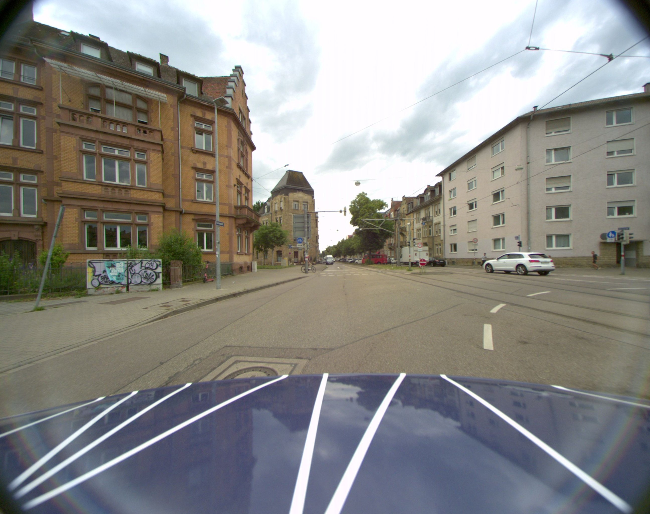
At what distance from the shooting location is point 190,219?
1620 cm

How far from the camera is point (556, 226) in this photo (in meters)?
23.0

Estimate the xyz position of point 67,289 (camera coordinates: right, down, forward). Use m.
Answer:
(-10.05, 1.16, 8.86)

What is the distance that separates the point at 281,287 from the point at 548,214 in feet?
92.3

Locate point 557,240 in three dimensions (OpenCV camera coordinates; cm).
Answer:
(2371, -196, 2344)

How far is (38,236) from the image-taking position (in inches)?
484

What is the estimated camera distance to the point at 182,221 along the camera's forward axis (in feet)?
52.3

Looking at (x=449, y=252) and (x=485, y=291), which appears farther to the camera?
(x=449, y=252)

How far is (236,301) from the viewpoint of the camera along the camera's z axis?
29.9 feet

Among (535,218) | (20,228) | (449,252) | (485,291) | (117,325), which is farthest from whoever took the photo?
(449,252)

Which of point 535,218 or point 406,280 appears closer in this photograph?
point 406,280

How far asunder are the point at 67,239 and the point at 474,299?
1927cm

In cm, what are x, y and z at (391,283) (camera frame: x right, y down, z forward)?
(404, 146, 1407)

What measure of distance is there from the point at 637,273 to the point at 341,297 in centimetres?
2650

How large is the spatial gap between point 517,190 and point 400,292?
23.6 meters

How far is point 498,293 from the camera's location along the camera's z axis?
9.67 m

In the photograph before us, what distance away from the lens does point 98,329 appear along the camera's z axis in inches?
217

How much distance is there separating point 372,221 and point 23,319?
105ft

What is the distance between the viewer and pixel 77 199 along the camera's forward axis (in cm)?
1188

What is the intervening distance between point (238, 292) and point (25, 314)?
6205 mm

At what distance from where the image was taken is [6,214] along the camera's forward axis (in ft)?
43.0

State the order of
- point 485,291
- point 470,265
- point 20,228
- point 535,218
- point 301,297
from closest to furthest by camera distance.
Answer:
point 301,297 < point 485,291 < point 20,228 < point 535,218 < point 470,265

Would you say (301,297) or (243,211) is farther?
(243,211)
